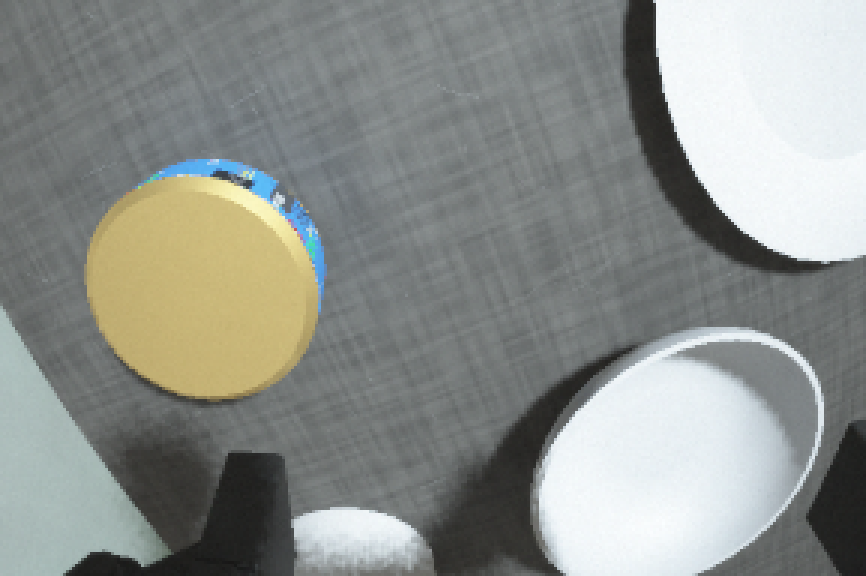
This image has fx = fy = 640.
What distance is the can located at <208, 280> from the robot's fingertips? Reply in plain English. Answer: That's about 14.6 cm.
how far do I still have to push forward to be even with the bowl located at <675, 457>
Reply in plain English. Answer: Roughly 13.7 cm ahead of the tips.
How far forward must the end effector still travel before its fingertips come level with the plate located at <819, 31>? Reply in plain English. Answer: Around 15.0 cm forward.
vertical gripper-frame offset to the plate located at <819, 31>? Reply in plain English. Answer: Offset is 8.2 cm up.
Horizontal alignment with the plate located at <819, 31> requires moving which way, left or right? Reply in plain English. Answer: From what I can see, right.
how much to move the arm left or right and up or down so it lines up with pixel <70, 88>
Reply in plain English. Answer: Slide 15.8 cm to the left and 5.1 cm up.
